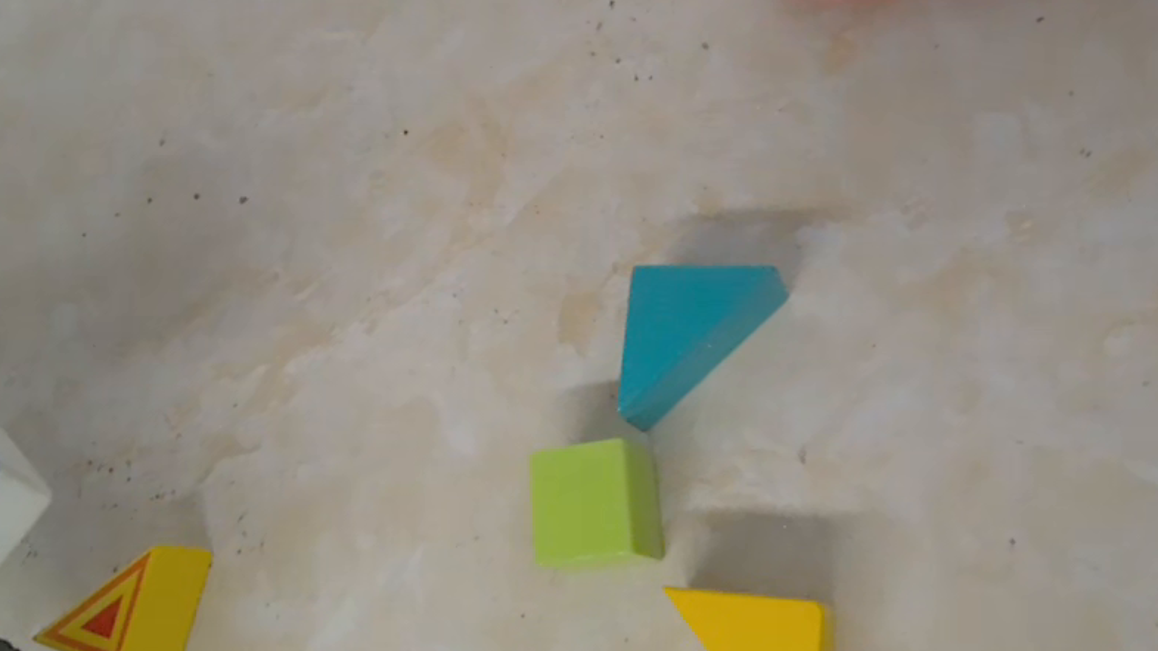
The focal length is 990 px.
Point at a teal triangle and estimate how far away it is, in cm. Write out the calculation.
Position in the image: (697, 309)
Edge pixels: (633, 274), (717, 363)
Apparent span = sqrt((717 - 633)^2 + (363 - 274)^2) = 122 px
True span: about 3.3 cm
Distance from the camera = focal length * true span / apparent span = 990 * 3.3 / 122 = 26.8 cm
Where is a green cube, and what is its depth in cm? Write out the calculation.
Position in the image: (598, 499)
Edge pixels: (533, 510), (656, 496)
Apparent span = sqrt((656 - 533)^2 + (510 - 496)^2) = 124 px
True span: about 3.4 cm
Distance from the camera = focal length * true span / apparent span = 990 * 3.4 / 124 = 27.1 cm
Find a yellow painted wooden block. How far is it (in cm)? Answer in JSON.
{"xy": [126, 629], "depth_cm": 31.6}
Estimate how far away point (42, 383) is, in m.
0.39
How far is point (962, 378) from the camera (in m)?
0.27
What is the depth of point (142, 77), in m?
0.41
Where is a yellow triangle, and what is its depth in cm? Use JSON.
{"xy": [766, 635], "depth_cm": 24.5}
